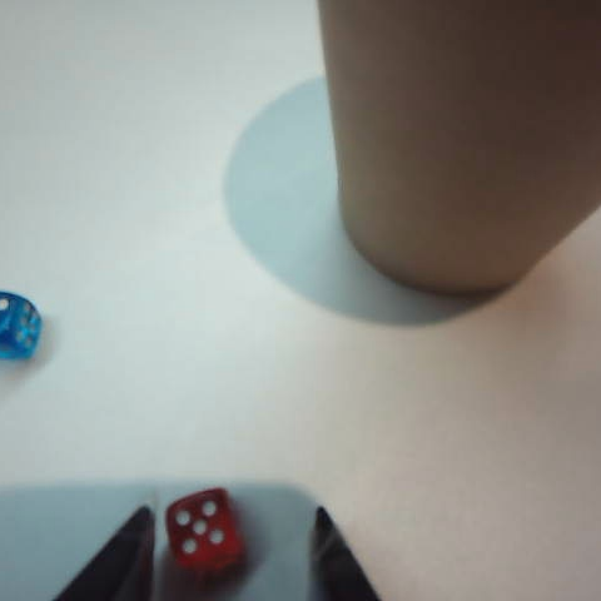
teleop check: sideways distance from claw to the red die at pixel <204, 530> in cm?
left 0.5
